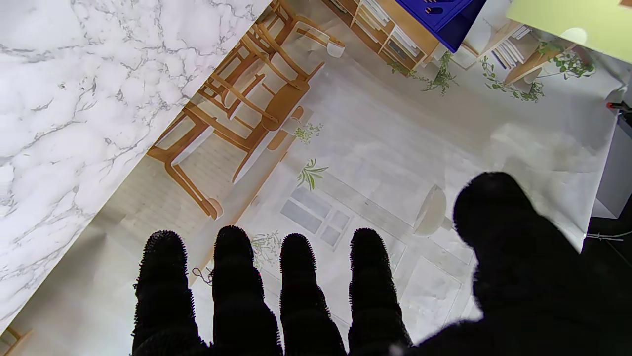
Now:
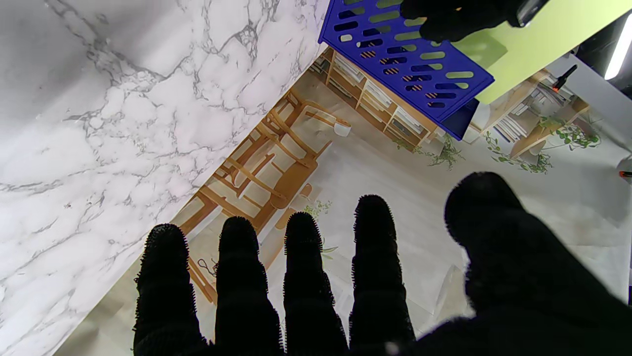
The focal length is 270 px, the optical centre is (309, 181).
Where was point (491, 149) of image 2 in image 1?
[485, 76]
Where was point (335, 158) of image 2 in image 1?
[328, 81]
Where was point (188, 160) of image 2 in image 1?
[176, 61]
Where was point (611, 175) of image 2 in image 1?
[599, 106]
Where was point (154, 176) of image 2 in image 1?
[143, 72]
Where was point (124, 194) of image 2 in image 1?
[115, 87]
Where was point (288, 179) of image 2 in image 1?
[279, 101]
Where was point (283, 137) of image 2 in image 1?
[273, 56]
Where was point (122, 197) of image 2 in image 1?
[114, 89]
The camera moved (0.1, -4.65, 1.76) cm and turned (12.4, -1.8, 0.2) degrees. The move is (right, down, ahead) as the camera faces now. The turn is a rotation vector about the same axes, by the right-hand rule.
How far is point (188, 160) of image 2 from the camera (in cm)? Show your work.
In image 1: (176, 61)
Lens distortion: small
With the camera's turn undone = (176, 61) rotated by (-12.4, 1.8, -0.2) degrees = (195, 127)
Parallax in y = 127 - 160 = -33 px
Pixels from centre = 127 - 181 = -54 px
Depth = (focal length · move down - pixels from centre · move ahead) / parallax = (270 · (-4.65) - (-54) · 1.76) / (-33) = (-1255.5 - (-95.04)) / (-33) = -1160.46 / (-33) = 35.2 cm
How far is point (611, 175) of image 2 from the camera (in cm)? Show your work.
In image 1: (599, 106)
Lens distortion: too large to triangulate
Depth by eye ≈ 92.8 cm
